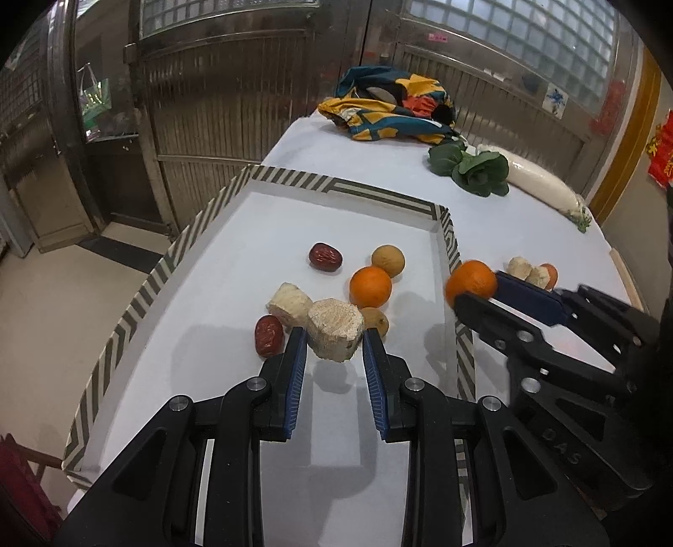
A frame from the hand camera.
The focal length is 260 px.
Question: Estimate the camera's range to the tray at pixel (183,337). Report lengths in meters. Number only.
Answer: 0.160

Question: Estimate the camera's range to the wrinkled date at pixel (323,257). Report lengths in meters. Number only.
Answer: 0.206

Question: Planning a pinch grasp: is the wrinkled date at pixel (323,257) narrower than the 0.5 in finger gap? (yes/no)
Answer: no

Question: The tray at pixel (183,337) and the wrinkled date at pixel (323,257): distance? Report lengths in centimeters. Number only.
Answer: 12.4

